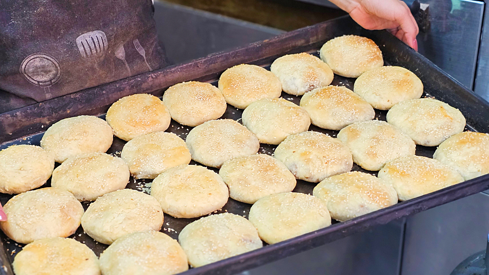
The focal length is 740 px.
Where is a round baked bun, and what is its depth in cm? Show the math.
Pixel: (354, 194)
Edges: (312, 194), (397, 194)
Apparent size = 397 - 312 = 85 px
Physical size ≈ 9.8 cm
Distance from the camera = focal length · physical size / apparent size = 740 · 9.8 / 85 = 85.3 cm
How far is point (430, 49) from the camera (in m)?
1.105
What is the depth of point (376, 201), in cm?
84.9
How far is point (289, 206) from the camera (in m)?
0.845
